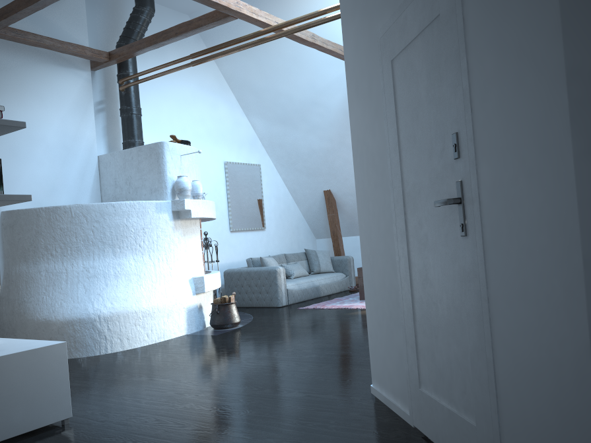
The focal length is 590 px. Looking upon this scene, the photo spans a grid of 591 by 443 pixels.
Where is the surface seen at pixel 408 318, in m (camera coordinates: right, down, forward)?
(0.57, 0.49, 2.97)

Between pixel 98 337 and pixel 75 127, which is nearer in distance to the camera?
pixel 98 337

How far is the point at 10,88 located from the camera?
264 inches

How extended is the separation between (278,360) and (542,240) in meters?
3.52

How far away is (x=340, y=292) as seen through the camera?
10.2 m

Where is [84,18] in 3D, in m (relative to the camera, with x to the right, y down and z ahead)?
(-2.75, -2.64, 7.63)

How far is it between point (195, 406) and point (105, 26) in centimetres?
619

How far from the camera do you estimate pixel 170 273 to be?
6.80 metres

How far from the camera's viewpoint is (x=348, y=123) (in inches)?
385

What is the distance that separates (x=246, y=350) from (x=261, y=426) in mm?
2299

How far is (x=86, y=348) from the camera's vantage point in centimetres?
592

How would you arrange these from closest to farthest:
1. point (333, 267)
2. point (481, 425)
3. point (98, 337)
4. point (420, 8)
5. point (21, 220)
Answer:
1. point (481, 425)
2. point (420, 8)
3. point (98, 337)
4. point (21, 220)
5. point (333, 267)

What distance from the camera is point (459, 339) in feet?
7.87

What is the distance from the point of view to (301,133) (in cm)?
1032

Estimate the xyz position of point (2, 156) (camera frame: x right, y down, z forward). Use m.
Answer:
(-3.29, -0.73, 6.56)

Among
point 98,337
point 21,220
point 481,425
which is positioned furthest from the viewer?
point 21,220

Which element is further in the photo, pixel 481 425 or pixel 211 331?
pixel 211 331

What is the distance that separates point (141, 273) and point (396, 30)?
4.55 meters

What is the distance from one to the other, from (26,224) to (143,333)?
175 cm

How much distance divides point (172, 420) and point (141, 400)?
61cm

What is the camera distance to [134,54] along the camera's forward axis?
24.2ft

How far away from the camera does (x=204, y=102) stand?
9.67 meters

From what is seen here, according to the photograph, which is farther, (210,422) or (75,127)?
(75,127)
